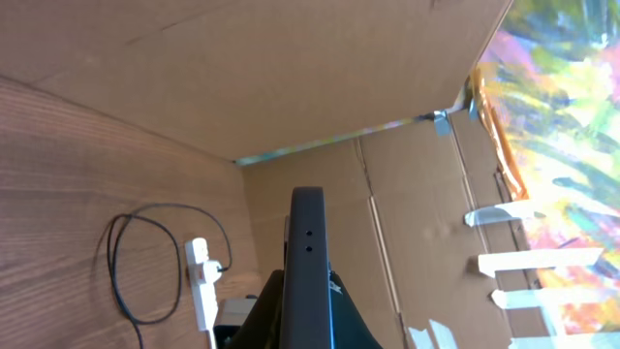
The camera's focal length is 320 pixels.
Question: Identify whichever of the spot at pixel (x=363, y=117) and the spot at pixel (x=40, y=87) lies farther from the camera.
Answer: the spot at pixel (x=363, y=117)

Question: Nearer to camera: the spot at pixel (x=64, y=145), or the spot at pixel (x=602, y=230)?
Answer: the spot at pixel (x=64, y=145)

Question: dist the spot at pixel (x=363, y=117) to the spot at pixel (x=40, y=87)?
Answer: 74.0 centimeters

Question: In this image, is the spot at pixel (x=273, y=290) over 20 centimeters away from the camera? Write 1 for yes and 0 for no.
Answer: 0

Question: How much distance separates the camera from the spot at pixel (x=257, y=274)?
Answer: 109.2 centimeters

